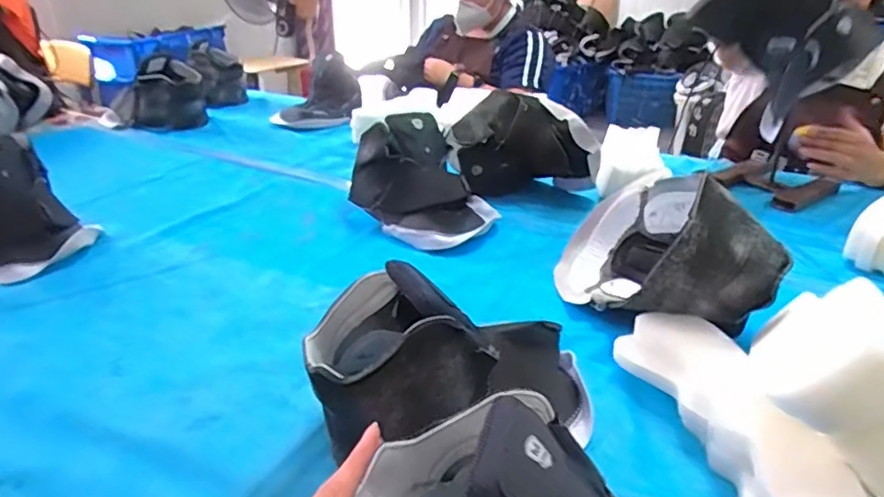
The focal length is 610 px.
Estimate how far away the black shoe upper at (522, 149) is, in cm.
103.8
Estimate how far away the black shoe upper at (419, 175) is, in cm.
93.6
